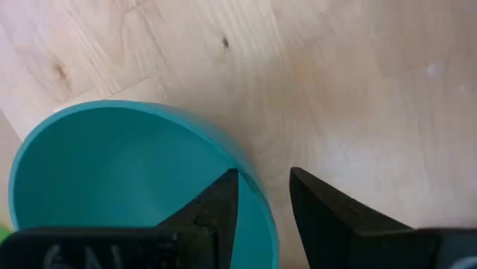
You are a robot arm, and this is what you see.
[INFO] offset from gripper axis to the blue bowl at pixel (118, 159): Left by 105 mm and down by 27 mm.
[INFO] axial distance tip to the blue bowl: 73 mm.
